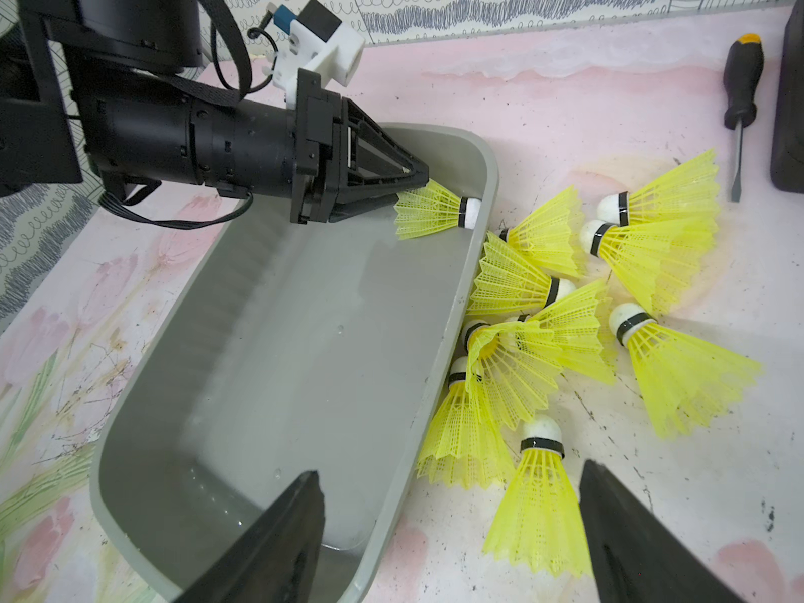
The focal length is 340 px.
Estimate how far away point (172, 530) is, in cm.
24.0
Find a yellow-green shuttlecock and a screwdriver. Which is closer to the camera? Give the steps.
Yellow-green shuttlecock: at (692, 378), depth: about 17.5 cm
Screwdriver: at (746, 57), depth: about 28.4 cm
Comparison: 17.5 < 28.4
Closer: yellow-green shuttlecock
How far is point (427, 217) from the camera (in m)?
0.300
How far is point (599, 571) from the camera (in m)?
0.085
